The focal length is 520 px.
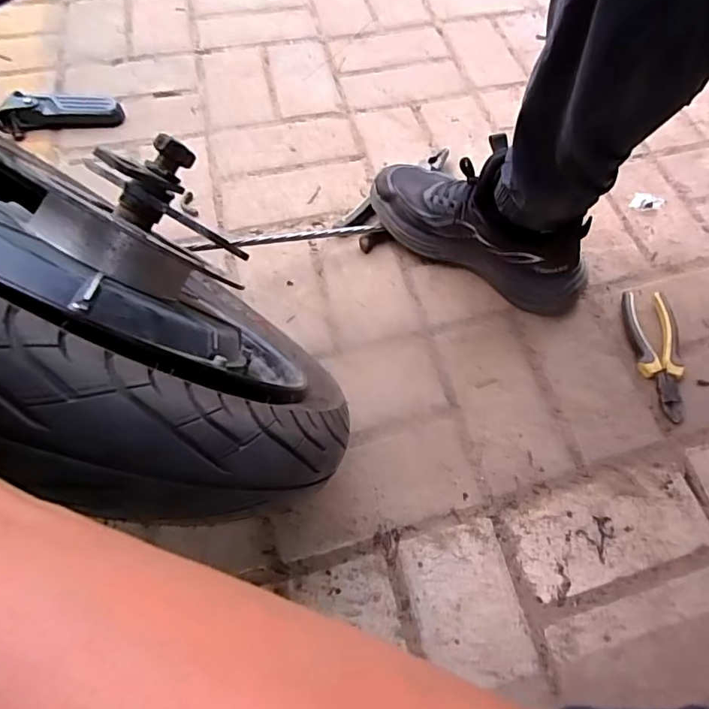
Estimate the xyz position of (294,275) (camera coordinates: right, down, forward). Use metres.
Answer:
(-0.065, -0.092, 0.622)

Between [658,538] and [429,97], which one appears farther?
[429,97]

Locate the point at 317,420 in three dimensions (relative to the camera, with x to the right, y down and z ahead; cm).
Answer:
(-2.0, 3.9, 31.7)

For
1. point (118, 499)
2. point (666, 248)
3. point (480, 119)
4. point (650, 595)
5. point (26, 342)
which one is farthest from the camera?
point (480, 119)

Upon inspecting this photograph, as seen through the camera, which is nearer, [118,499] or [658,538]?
[118,499]

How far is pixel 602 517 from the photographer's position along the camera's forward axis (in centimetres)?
44.7

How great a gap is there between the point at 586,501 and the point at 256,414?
33.7 centimetres

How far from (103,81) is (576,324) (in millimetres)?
762

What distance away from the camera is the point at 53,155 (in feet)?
2.503

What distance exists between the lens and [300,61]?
0.845 m

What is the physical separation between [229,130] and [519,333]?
505 millimetres

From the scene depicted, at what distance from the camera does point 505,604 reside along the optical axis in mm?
418

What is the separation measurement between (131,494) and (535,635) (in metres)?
0.340

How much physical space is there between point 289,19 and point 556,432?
829 millimetres

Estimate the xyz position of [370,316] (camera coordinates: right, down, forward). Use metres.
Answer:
(0.021, -0.042, 0.581)

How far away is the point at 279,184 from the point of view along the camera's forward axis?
70.6cm

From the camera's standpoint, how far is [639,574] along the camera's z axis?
420mm

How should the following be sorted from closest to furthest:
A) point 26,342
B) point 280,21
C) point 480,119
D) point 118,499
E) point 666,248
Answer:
1. point 26,342
2. point 118,499
3. point 666,248
4. point 480,119
5. point 280,21

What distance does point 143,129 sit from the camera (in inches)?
30.75

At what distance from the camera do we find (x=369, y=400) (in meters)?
0.528

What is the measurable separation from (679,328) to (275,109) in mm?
626

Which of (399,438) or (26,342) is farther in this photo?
(399,438)

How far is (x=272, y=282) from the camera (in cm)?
61.6
